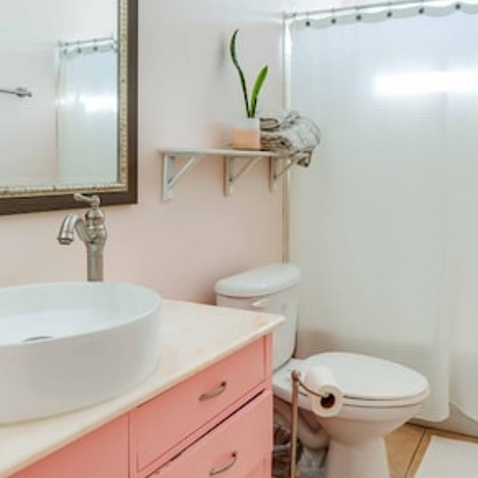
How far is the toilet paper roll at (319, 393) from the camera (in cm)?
152.2
